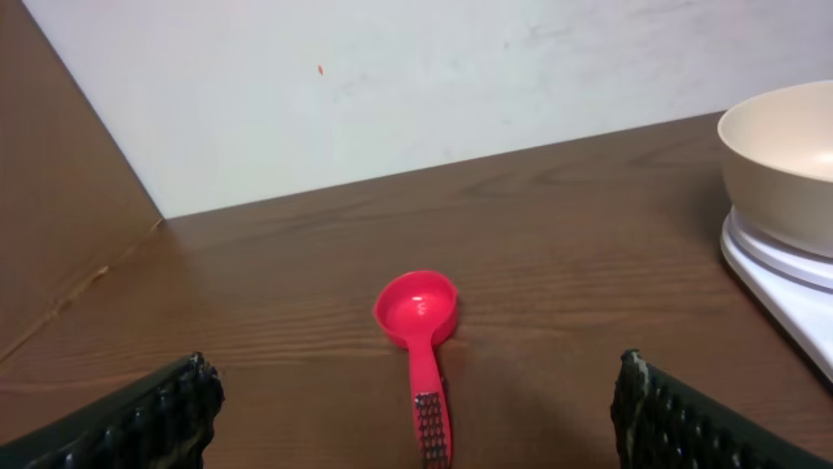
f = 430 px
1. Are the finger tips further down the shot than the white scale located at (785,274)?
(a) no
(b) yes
(b)
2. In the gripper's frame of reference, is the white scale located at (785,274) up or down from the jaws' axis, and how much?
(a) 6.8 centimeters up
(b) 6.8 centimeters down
(b)
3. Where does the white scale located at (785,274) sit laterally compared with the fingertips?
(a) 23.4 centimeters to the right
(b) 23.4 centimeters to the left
(a)
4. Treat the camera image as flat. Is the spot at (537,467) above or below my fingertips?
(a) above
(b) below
(b)
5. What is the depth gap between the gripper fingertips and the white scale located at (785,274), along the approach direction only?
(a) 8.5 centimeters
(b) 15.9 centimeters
(b)
